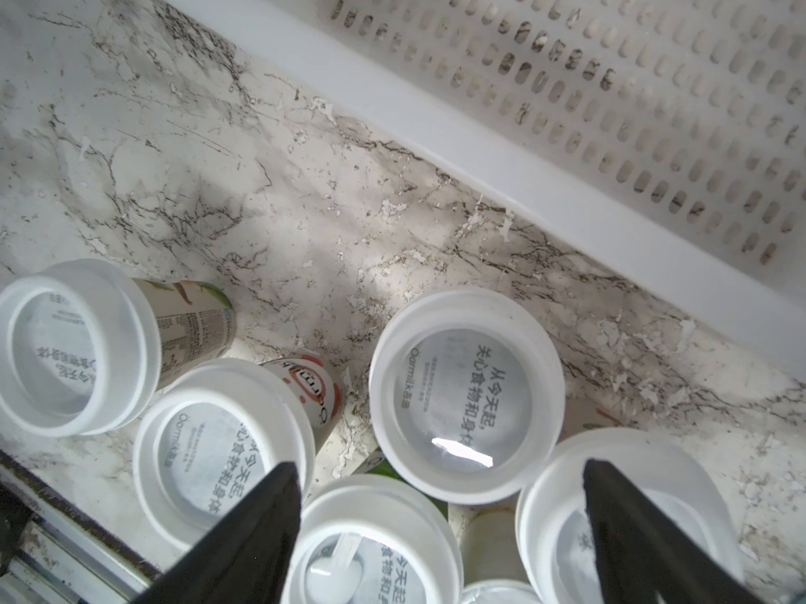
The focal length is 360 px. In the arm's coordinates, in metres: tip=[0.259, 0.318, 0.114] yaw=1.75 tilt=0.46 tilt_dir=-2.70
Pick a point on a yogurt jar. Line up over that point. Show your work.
Yogurt jar: pixel (464, 382)
Where the gripper would land: (447, 433)
Gap right in the image: about 0.006 m
Gap up in the image: about 0.018 m
Image right, in the arm's axes = (cos(yaw), sin(yaw)) = (cos(1.75), sin(1.75)) = (-0.178, 0.984)
Image up, in the arm's axes = (-sin(yaw), cos(yaw)) = (-0.984, -0.178)
Move = gap right * image right + gap up * image up = 0.006 * (-0.178, 0.984) + 0.018 * (-0.984, -0.178) = (-0.019, 0.003) m
Goal = tip + move = (0.259, 0.318) + (-0.019, 0.003) = (0.240, 0.321) m
Distance to move = sqrt((-0.019)^2 + 0.003^2) = 0.019 m
Lined up before the move (within 0.02 m)? 0.019 < 0.02, so yes
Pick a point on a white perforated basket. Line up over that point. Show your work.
White perforated basket: pixel (701, 117)
Where the gripper would land: (447, 433)
Gap right in the image: about 0.116 m
Gap up in the image: about 0.124 m
Image right, in the arm's axes = (cos(yaw), sin(yaw)) = (cos(1.75), sin(1.75)) = (-0.178, 0.984)
Image up, in the arm's axes = (-sin(yaw), cos(yaw)) = (-0.984, -0.178)
Move = gap right * image right + gap up * image up = 0.116 * (-0.178, 0.984) + 0.124 * (-0.984, -0.178) = (-0.143, 0.092) m
Goal = tip + move = (0.259, 0.318) + (-0.143, 0.092) = (0.116, 0.410) m
Distance to move = sqrt((-0.143)^2 + 0.092^2) = 0.170 m
Lined up before the move (within 0.02 m)? 0.170 >= 0.02, so no
